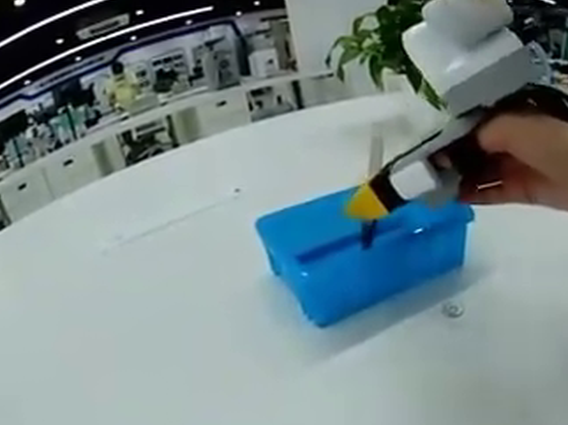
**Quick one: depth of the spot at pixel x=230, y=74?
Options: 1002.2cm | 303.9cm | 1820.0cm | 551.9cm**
303.9cm

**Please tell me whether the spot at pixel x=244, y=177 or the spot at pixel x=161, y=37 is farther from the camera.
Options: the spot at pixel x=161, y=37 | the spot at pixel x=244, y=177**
the spot at pixel x=161, y=37

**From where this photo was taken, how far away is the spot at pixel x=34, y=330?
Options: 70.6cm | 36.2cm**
36.2cm

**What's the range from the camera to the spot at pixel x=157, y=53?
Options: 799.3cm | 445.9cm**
445.9cm

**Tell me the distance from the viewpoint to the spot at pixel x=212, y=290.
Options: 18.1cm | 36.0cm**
36.0cm

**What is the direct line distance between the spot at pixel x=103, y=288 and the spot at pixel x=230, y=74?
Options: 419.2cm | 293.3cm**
293.3cm

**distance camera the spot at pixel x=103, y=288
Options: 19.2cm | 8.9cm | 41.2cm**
41.2cm

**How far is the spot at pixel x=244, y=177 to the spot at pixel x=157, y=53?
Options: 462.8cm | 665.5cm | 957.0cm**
462.8cm

